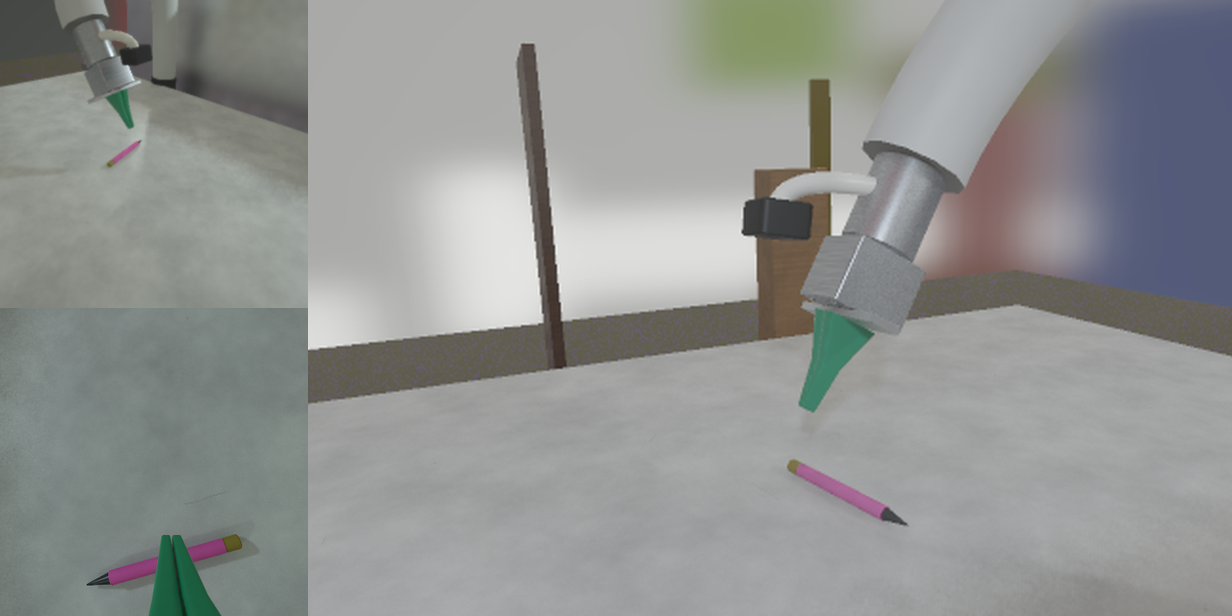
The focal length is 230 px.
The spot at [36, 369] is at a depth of 8.4 in.
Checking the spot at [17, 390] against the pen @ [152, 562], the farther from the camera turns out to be the spot at [17, 390].
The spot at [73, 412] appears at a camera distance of 8.0 in.
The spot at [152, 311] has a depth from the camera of 8.4 in.
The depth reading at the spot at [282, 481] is 7.0 in.
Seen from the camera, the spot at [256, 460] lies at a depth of 7.2 in.
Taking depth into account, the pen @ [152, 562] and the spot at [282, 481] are 4.5 in apart.
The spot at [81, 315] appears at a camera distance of 8.6 in.
